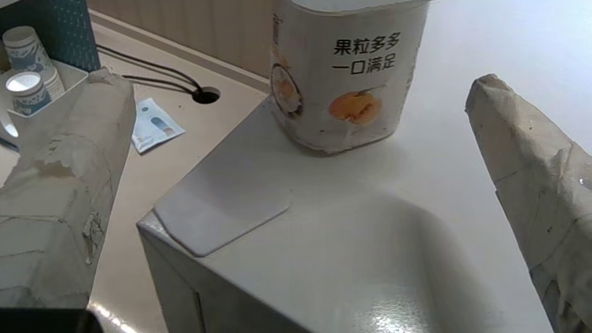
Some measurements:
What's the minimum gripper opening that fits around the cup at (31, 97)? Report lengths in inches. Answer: 2.0 in
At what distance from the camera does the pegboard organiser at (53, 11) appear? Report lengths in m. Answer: 0.772 m
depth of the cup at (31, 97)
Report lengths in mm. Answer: 731 mm
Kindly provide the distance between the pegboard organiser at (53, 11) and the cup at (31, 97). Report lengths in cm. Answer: 15.8 cm
